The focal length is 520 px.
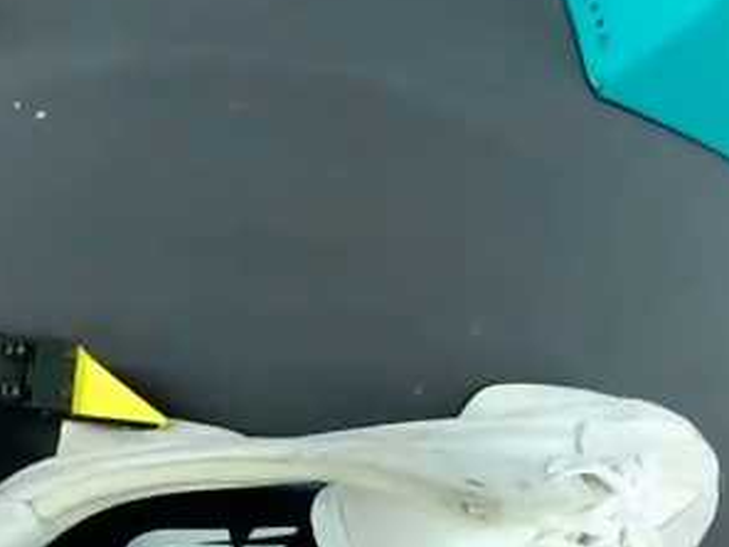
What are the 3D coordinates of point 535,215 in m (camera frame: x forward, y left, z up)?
(0.249, -0.084, 0.031)

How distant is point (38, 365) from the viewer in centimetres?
12.7

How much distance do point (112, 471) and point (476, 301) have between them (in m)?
0.169

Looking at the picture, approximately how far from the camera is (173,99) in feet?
0.699

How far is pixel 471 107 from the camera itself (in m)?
0.256

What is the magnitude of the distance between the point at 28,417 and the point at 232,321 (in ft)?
0.294

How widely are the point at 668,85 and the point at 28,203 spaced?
0.337 metres

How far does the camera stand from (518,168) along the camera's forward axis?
0.254 metres

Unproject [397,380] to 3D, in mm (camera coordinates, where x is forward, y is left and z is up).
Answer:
(207, -13, -43)

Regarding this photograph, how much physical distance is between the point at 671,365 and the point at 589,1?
235 millimetres

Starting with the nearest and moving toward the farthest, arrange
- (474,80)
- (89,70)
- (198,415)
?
(198,415), (89,70), (474,80)

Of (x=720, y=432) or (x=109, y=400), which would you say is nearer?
(x=109, y=400)

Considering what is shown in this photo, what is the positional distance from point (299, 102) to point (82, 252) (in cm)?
11.3

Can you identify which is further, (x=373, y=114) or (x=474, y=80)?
(x=474, y=80)

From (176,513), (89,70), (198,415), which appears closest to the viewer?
(176,513)

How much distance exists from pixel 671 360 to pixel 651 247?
0.218 feet

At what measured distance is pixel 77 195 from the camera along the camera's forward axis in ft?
0.627

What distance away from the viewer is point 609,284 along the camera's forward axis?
254 millimetres

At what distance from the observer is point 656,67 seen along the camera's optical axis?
0.252 m

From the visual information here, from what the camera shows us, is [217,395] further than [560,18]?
No

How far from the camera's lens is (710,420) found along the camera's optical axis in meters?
0.257

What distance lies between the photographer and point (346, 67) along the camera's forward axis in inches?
9.49

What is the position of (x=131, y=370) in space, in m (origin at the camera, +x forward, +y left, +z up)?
(0.179, 0.087, -0.033)
